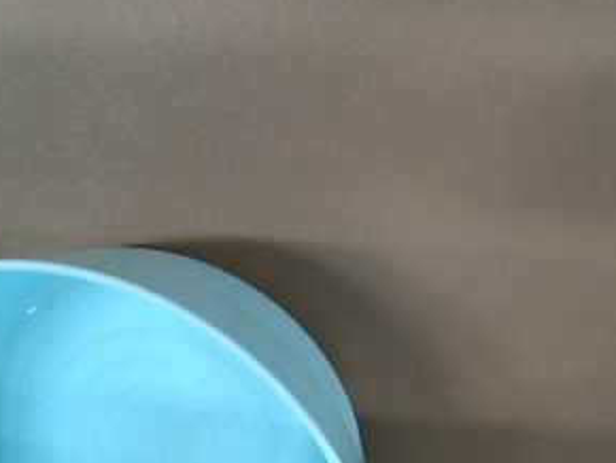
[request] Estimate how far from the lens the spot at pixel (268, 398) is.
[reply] Roughly 0.181 m
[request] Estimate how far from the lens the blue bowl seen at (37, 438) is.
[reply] Roughly 0.200 m
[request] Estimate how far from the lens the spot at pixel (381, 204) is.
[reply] Roughly 0.169 m
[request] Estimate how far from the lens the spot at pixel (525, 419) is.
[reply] Roughly 0.174 m
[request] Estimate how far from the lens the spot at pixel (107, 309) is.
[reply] Roughly 0.186 m
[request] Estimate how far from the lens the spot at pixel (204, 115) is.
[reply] Roughly 0.172 m
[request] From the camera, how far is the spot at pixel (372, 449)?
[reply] Roughly 0.184 m
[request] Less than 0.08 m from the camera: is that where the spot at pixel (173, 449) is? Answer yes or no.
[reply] No
